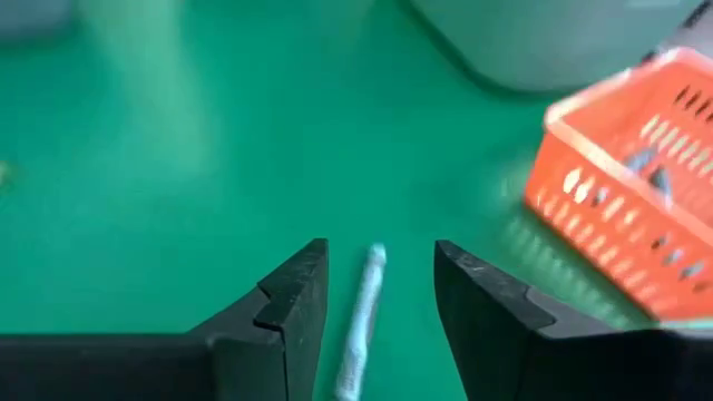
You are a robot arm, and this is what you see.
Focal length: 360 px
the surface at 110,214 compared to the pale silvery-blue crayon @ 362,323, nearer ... the pale silvery-blue crayon @ 362,323
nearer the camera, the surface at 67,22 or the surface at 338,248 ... the surface at 338,248
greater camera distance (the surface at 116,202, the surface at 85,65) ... the surface at 85,65
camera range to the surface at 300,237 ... 0.176 m
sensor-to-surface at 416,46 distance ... 0.311 m
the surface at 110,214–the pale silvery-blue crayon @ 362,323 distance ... 0.129 m
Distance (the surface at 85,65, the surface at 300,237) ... 0.198 m
